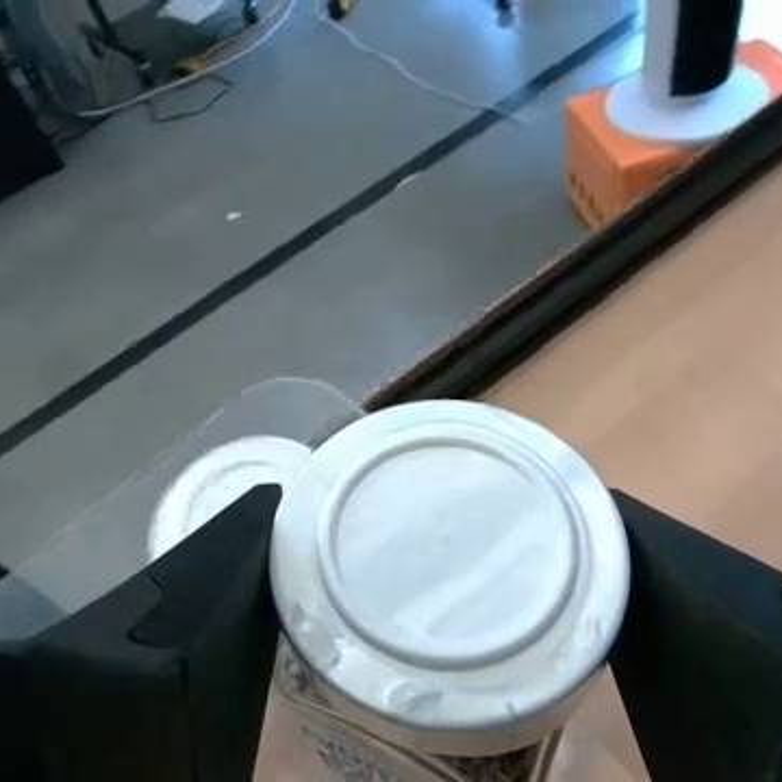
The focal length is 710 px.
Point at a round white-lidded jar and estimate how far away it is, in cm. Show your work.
Pixel: (448, 565)
Edge pixels: (272, 578), (628, 578)
Apparent size = 628 − 272 = 356 px
Actual size ≈ 4.2 cm
Depth = focal length × actual size / apparent size = 710 × 4.2 / 356 = 8.4 cm
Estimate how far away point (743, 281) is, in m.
0.310
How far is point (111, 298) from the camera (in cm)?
191.3
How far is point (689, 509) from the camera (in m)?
0.251
